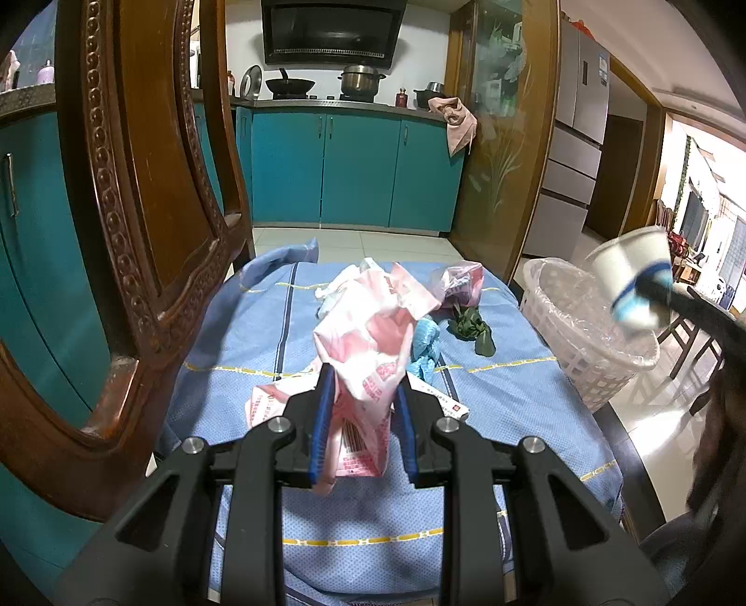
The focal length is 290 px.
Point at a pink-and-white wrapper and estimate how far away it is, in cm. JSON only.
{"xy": [457, 283], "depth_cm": 33.9}
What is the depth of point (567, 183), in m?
1.443
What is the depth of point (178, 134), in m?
0.190
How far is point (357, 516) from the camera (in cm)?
15.8
